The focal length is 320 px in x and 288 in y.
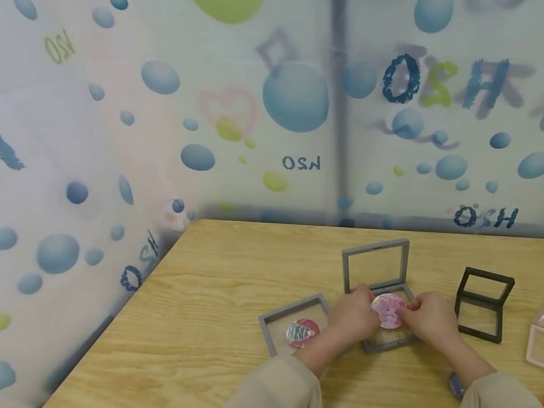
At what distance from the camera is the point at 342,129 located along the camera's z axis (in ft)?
1.883

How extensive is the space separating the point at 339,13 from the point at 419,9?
0.119m

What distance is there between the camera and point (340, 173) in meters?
0.633

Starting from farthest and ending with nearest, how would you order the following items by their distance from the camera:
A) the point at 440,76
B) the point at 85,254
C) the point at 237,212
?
1. the point at 237,212
2. the point at 85,254
3. the point at 440,76

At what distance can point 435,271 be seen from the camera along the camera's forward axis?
0.531 metres

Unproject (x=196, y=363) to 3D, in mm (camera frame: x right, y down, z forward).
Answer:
(-105, 252, 475)

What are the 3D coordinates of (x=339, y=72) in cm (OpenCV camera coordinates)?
(11.0, -23.8, 50.6)

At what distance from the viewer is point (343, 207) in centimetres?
68.7

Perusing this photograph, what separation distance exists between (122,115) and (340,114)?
1.220 ft

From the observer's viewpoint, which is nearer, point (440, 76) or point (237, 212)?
point (440, 76)

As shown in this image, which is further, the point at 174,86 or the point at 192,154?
the point at 192,154

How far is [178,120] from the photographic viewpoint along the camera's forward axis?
0.651m

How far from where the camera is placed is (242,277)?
23.64 inches

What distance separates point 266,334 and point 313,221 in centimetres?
32.5

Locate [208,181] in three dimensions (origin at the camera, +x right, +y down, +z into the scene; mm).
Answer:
(-135, -54, 730)

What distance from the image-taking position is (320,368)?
1.182 feet

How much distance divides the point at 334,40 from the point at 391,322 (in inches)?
19.19

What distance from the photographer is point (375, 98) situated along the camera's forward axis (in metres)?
0.525

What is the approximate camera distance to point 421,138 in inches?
21.44

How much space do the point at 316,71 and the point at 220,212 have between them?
0.421m

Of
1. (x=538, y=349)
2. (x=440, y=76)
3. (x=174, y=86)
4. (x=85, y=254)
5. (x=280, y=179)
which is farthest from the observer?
(x=280, y=179)

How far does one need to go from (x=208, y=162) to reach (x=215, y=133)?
0.076 m
